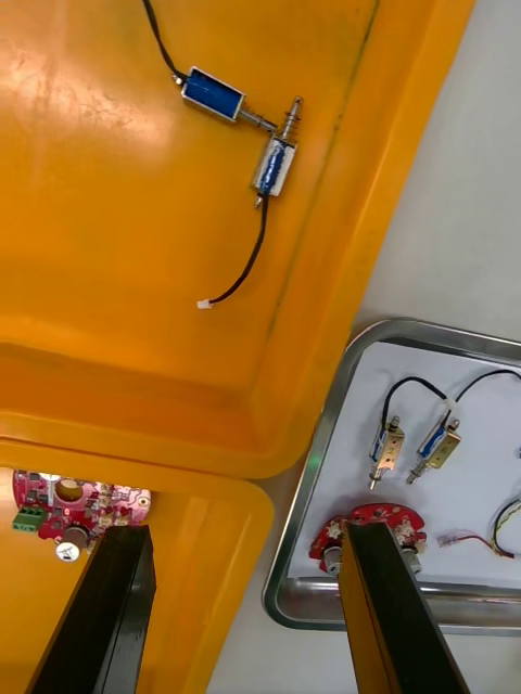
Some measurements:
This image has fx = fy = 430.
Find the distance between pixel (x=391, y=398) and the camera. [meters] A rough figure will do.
0.31m.
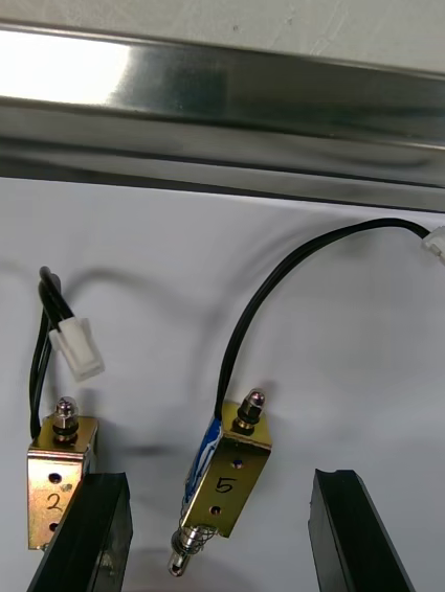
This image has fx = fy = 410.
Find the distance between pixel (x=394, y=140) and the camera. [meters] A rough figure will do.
0.07m.
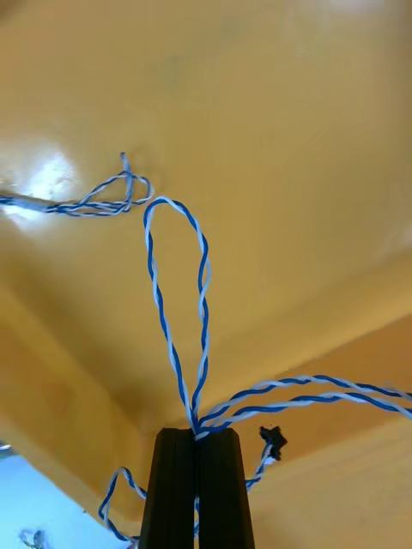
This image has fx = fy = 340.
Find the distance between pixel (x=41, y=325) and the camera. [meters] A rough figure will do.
0.23m.
